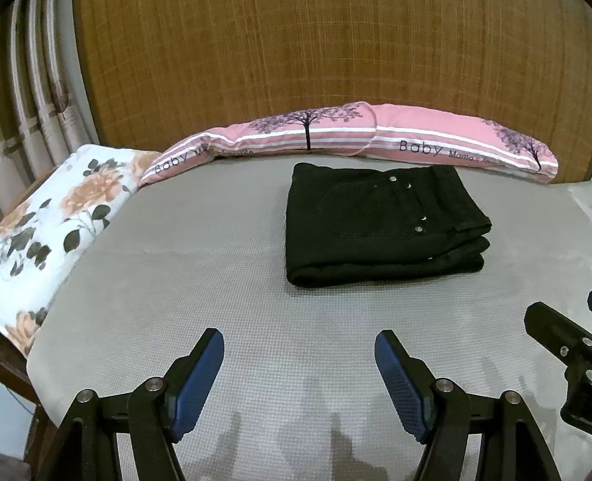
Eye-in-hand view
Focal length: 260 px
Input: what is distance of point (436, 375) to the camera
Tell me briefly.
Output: The range from the camera to point (436, 375) is 19.1 cm.
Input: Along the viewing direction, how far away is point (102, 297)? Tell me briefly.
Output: The camera is separated from point (102, 297) by 30.6 cm.
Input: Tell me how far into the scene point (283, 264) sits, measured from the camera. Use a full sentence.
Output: Seen from the camera, point (283, 264) lies at a depth of 32.0 cm.
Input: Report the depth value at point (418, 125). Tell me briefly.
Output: Point (418, 125) sits 46.8 cm from the camera.
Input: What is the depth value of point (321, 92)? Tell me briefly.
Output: The distance from the camera to point (321, 92) is 61.7 cm.
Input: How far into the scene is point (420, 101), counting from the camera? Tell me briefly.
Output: Point (420, 101) lies at roughly 56.6 cm from the camera.
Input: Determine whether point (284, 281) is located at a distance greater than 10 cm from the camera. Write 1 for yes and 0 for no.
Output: 1
